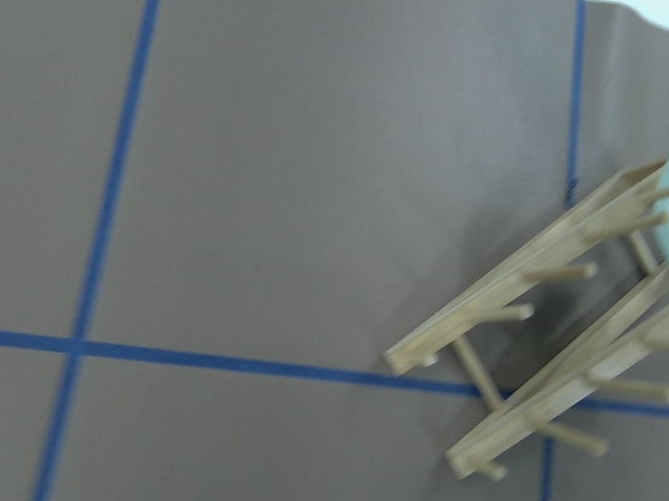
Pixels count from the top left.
Let me check the distance from the spot at 107,49 to the spot at 174,94. Use centimetres. Answer: 5.7 cm
What's the camera depth reading for the spot at 399,48 in centimetres? Answer: 49.8 cm
How far off is the spot at 415,426 from whoever took this picture in centimetres? Answer: 45.7 cm
Depth reading at the spot at 174,94 in centimetres? Answer: 43.5 cm
How far does the spot at 624,402 lie from the point of view of this shot in centimetres? Answer: 51.9 cm
What's the range from the camera to the spot at 360,319 in centimetres? Answer: 45.5 cm
